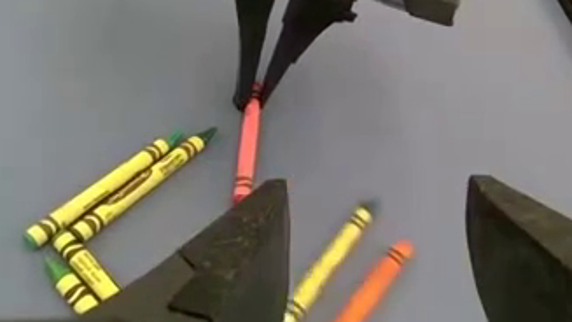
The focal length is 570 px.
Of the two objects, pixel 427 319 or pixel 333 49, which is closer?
pixel 427 319

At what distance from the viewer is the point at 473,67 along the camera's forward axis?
0.410 meters

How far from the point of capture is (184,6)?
367 millimetres

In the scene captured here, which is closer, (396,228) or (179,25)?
(396,228)

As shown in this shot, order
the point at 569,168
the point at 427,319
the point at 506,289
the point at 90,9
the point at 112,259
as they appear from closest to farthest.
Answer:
the point at 506,289, the point at 112,259, the point at 427,319, the point at 90,9, the point at 569,168

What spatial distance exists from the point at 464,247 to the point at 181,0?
0.232 metres

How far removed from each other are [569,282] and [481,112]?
33.5cm

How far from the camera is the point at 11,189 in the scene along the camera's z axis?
10.57 inches

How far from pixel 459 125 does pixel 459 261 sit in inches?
3.99

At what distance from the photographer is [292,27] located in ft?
1.006

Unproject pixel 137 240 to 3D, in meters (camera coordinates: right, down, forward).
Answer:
(-0.067, 0.036, 0.270)

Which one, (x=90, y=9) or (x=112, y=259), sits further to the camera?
(x=90, y=9)

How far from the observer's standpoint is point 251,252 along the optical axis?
3.04 inches

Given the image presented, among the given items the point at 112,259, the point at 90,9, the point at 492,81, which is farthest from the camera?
the point at 492,81

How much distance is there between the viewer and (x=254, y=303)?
8.1 centimetres

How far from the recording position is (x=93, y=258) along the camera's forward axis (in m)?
0.254

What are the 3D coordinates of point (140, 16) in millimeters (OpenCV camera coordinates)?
(-89, -89, 351)

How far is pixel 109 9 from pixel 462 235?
24.8 centimetres

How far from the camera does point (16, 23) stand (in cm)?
32.3

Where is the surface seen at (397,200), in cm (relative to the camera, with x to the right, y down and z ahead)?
(6.4, 2.2, 32.3)

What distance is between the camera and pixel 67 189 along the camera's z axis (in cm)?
27.5

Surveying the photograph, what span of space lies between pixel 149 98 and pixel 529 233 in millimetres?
266

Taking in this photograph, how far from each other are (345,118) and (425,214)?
7.5cm
